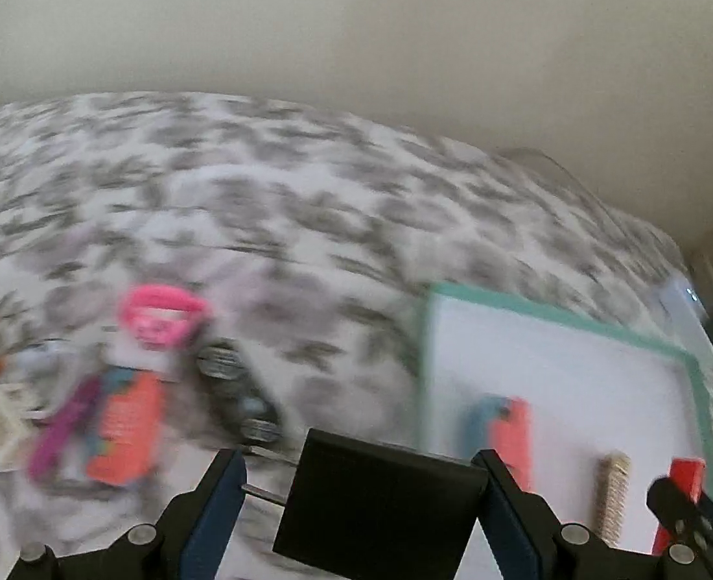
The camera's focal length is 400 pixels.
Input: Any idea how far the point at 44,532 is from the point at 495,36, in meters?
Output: About 0.583 m.
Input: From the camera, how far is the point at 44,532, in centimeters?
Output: About 14.8 cm.
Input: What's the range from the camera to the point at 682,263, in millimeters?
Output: 425 mm.
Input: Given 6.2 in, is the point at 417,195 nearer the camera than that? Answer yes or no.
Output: No
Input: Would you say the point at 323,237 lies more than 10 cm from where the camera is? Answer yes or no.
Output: Yes
